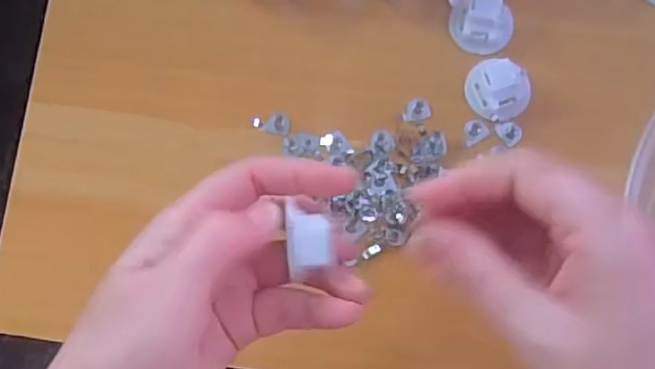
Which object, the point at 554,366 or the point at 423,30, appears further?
the point at 423,30

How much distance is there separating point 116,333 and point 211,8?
20.9 cm

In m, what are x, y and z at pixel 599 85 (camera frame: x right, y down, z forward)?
(0.143, -0.053, 0.353)

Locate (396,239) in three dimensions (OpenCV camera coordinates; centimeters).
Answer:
(3.3, 2.7, 32.2)

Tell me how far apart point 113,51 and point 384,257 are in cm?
18.6

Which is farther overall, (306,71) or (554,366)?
(306,71)

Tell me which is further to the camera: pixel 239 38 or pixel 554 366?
pixel 239 38

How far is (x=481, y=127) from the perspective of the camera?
0.337m

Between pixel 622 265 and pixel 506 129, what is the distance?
5.68 inches

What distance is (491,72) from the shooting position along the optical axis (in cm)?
33.3

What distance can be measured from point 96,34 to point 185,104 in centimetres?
6.5

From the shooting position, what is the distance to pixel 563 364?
21.4 cm

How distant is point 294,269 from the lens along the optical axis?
242 millimetres

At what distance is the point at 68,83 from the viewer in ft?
1.116

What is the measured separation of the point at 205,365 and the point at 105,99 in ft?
0.545

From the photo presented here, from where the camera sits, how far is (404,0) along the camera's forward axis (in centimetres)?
35.3

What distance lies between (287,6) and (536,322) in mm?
219

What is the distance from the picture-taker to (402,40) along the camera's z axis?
35.0 cm

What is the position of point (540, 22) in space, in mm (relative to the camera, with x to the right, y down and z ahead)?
(114, -88, 359)

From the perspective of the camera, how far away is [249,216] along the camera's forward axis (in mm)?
233

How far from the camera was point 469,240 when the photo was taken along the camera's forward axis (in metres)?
0.229
